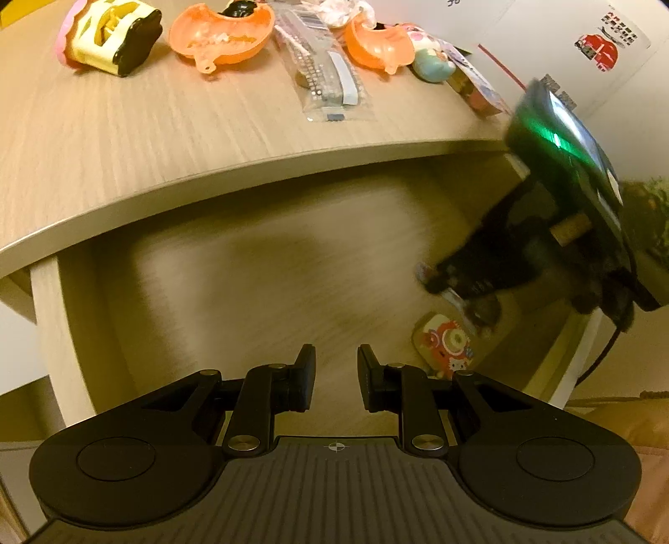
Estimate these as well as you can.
Q: Quick check: how far is the point at (112, 451) from the point at (470, 198) (millimetres)?
A: 380
Q: What's the camera depth reading for the point at (414, 476) (millimetres)?
A: 47
Q: Taking depth into account, what's the distance between the point at (195, 358) and the point at (392, 352) (millimetres)?
A: 154
Q: What's the depth to the point at (478, 429) (millimetres)?
A: 61
Q: What's the depth to the point at (195, 358) (millimetres)?
A: 189
